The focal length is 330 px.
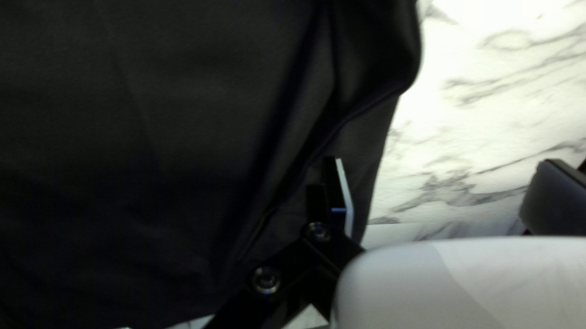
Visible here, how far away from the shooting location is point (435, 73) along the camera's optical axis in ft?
0.753

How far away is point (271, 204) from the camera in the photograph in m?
0.233

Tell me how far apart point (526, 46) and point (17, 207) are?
346mm

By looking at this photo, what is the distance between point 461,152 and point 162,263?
0.260 meters

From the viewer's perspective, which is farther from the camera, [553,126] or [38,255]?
[553,126]

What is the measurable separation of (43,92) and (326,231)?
0.145 m

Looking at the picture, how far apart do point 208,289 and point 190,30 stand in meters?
0.189

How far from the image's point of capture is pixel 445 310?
6.3cm

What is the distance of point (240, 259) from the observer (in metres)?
0.247

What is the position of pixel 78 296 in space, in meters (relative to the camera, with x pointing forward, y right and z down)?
(0.220, -0.144, 0.083)

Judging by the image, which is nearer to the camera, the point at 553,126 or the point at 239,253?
the point at 239,253

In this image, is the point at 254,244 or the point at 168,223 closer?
the point at 168,223

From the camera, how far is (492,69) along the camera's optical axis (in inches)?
9.69

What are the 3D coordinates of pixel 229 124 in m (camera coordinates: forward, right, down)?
(0.192, -0.038, -0.028)

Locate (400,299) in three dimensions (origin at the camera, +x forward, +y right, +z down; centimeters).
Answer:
(6.6, 2.1, 2.5)

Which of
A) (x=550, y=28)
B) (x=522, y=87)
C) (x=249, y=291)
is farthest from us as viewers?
(x=522, y=87)

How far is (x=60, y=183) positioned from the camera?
0.580ft

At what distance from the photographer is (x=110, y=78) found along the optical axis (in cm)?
15.8

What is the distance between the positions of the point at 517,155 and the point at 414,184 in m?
0.121

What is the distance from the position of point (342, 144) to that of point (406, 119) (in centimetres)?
5.9

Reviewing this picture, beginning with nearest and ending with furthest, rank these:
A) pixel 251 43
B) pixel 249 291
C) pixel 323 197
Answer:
1. pixel 249 291
2. pixel 323 197
3. pixel 251 43

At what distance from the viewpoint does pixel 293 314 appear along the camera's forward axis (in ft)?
0.334

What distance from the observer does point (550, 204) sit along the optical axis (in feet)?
0.432
